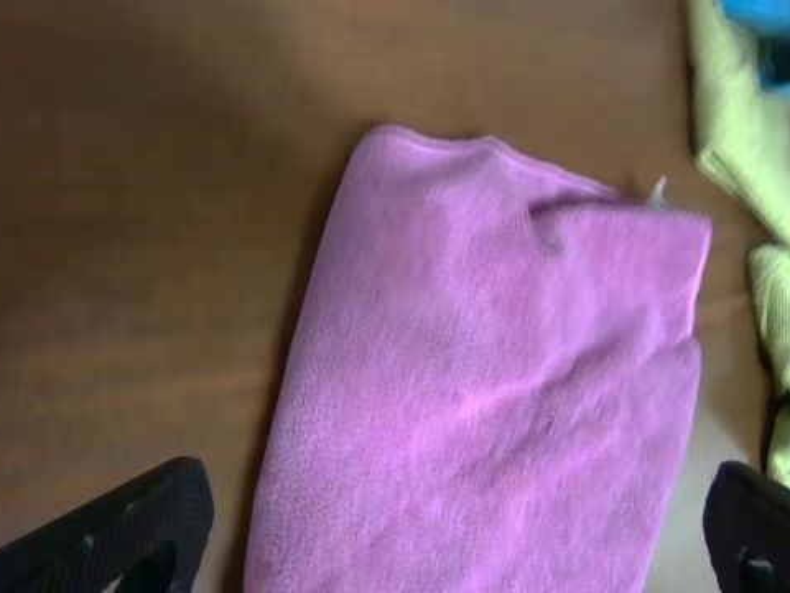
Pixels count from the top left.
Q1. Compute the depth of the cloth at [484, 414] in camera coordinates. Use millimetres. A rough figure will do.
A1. 226 mm

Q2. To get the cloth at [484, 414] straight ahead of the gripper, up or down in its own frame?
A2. Down

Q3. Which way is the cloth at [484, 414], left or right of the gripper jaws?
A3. Right

